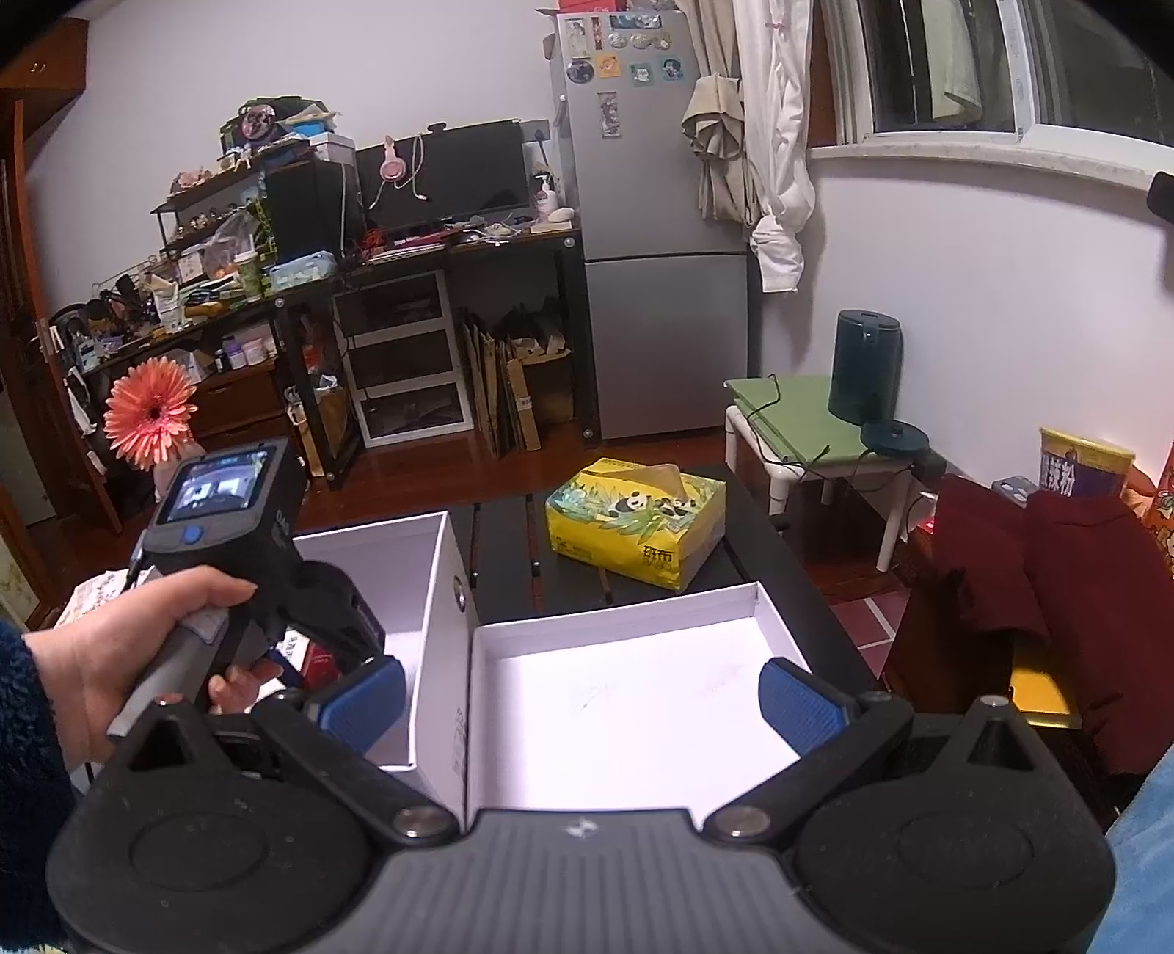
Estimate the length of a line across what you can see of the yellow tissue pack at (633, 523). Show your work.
Actual span ≈ 9.9 cm
Endpoints: (627, 577), (641, 465)
Apparent span = √((641 − 627)² + (577 − 465)²) = 113 px
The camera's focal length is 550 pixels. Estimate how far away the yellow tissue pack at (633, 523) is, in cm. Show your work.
Depth = focal length × actual span ÷ apparent span = 550 × 9.9 ÷ 113 = 48.2 cm
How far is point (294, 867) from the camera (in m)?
0.043
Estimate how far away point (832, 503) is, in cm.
133.7
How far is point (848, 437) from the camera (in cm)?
100.0
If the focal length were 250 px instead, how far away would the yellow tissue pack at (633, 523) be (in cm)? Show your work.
Depth = focal length × actual span ÷ apparent span = 250 × 9.9 ÷ 113 = 21.9 cm
